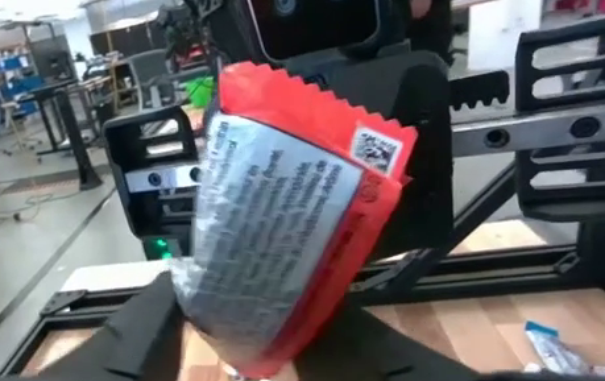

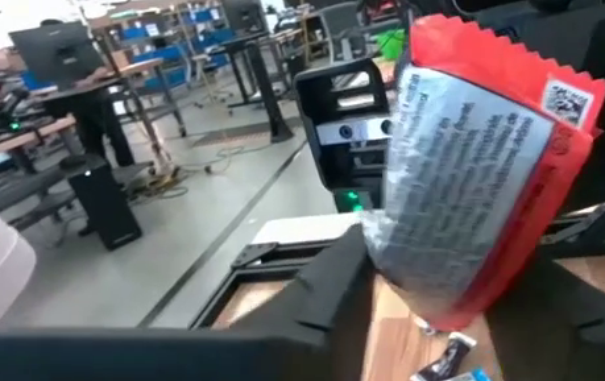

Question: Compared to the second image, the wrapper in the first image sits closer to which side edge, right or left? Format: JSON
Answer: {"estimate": "left"}

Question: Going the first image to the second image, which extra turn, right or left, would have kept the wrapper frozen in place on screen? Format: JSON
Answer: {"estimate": "right"}

